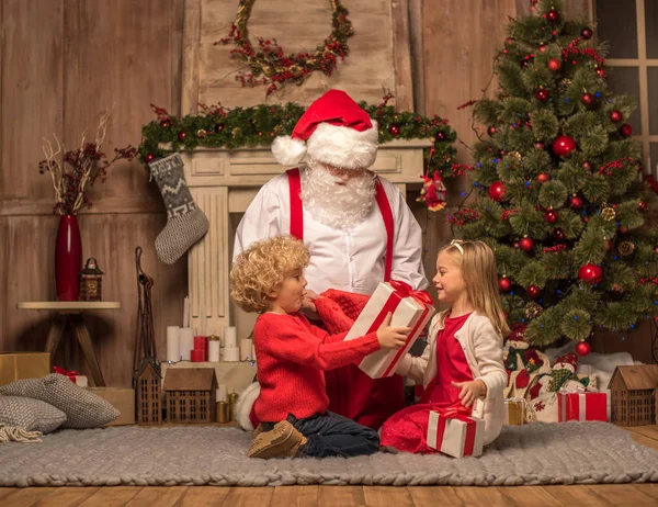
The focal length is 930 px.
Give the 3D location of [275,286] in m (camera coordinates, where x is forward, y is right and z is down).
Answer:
(3.26, -0.19, 0.12)

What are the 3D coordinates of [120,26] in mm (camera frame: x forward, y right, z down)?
(5824, -1311, -1422)

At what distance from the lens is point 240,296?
3309mm

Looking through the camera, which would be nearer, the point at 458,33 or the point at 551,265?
the point at 551,265

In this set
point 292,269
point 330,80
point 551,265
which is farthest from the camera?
point 330,80

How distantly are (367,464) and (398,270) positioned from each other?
3.96 feet

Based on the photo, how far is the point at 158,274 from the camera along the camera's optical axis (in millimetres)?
5742

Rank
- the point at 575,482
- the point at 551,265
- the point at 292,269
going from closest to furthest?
1. the point at 575,482
2. the point at 292,269
3. the point at 551,265

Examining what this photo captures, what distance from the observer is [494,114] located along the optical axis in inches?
199

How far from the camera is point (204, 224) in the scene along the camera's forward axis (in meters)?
5.26

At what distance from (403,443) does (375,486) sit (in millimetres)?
582

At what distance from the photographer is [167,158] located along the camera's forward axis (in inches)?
206

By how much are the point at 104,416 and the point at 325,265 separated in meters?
1.23

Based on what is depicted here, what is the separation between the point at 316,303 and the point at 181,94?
2.57m

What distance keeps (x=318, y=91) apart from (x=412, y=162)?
75 centimetres

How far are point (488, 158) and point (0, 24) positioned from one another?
10.5ft

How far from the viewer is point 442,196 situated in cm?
509

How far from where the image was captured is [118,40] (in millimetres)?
5824

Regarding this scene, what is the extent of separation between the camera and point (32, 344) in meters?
5.74

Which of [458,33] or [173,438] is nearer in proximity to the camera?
[173,438]

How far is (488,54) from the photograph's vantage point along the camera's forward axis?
5.75 meters

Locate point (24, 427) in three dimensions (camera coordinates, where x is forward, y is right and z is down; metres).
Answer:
(3.75, -1.23, 0.70)

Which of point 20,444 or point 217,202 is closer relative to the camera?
point 20,444
